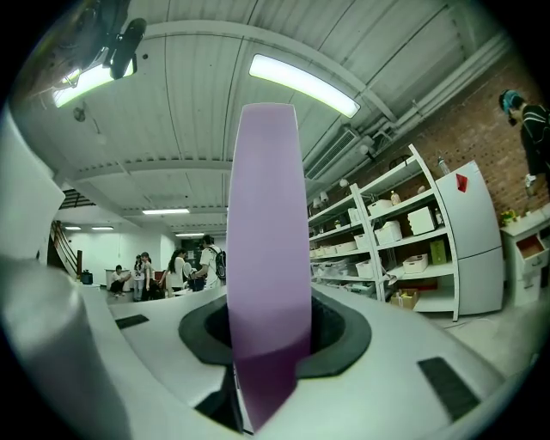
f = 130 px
### How much is the distance from the spot at pixel (266, 250) to point (178, 160), in cm?
271

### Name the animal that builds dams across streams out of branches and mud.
The beaver

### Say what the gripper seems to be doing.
Holding a flat purple object upright

### distance from camera to the spot at pixel (266, 250), in cm?
7

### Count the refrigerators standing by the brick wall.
One refrigerator

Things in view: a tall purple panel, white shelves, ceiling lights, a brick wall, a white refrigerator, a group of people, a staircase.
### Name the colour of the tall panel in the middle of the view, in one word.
Purple

